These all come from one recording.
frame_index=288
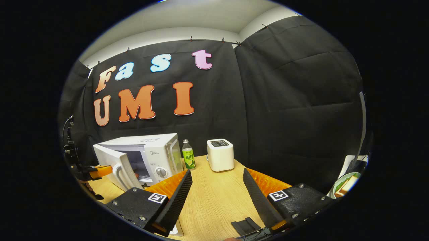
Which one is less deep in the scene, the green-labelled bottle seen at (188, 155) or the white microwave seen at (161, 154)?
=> The white microwave
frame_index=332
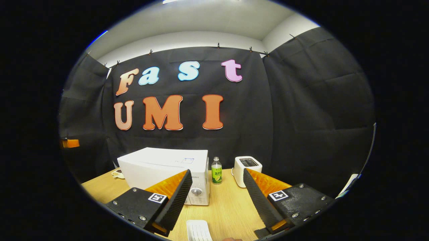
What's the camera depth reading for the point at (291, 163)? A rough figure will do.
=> Around 681 mm
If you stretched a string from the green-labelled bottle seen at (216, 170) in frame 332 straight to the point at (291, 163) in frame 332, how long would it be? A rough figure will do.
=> Around 655 mm
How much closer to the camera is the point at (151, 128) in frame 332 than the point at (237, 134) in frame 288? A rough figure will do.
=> 188 mm
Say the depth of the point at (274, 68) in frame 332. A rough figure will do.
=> Around 905 mm
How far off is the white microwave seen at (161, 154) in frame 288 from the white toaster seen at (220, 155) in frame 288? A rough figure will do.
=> Around 298 mm
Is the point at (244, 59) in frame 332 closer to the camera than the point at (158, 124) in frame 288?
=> No
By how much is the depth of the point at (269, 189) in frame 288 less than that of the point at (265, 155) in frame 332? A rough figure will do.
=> 835 mm
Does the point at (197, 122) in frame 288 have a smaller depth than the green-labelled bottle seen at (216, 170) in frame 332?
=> No
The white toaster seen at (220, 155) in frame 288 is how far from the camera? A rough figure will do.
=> Around 517 mm
